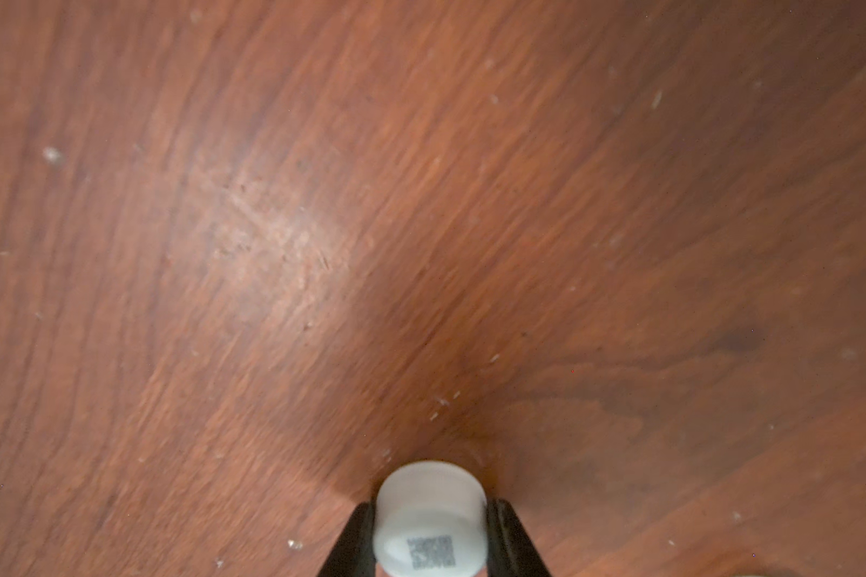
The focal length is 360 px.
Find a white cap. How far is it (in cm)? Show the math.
Position in the image: (427, 532)
Opposite edges: (374, 525), (486, 525)
Size in the image = 486 - 374 = 112 px
Actual size ~ 2.6 cm
Depth = focal length * actual size / size in the image = 360 * 2.6 / 112 = 8.4 cm
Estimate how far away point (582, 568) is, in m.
0.108
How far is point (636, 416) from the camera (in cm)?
8.6
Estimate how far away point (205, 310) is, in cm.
7.6
